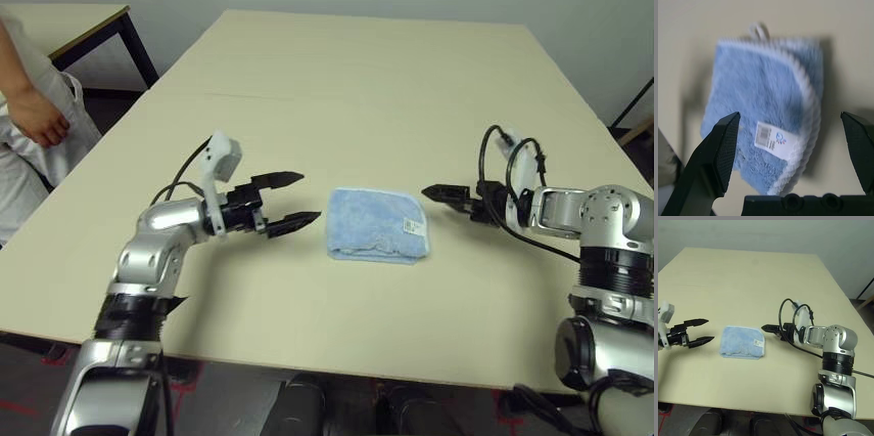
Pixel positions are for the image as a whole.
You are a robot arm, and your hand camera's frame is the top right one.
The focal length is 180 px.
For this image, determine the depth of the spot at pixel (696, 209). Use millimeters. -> 72
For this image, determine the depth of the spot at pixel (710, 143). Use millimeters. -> 91
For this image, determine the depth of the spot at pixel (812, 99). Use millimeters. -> 143
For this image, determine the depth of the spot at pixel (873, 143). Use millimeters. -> 84
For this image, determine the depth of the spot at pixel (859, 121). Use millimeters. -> 102
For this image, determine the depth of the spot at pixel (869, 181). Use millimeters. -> 85
